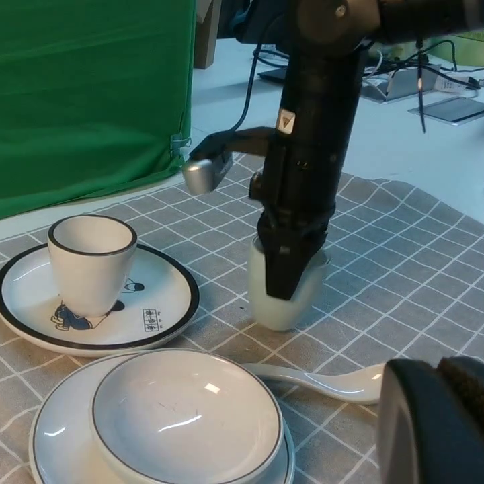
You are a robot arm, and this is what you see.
For my lab report, what is the width of the cup at (93,239) in inches? -> 2.7
Which is nearer to the camera, would you say: the cup at (93,239) or the bowl at (185,411)? -> bowl
